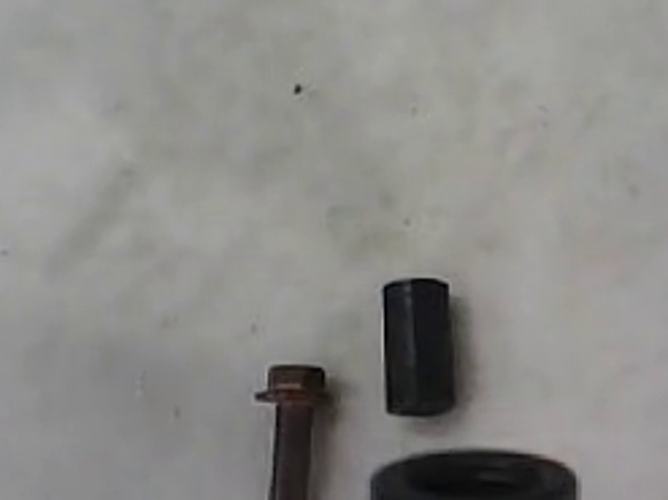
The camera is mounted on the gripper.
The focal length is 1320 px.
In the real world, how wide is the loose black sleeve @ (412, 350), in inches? The loose black sleeve @ (412, 350) is approximately 0.7 in in width.
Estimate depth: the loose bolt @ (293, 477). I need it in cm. The distance from the camera to the loose bolt @ (293, 477) is 36.0 cm.
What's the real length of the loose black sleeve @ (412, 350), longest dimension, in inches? At its longest, the loose black sleeve @ (412, 350) measures roughly 1.4 in.
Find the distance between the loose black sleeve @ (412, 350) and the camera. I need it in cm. The camera sees the loose black sleeve @ (412, 350) at a depth of 35.0 cm.
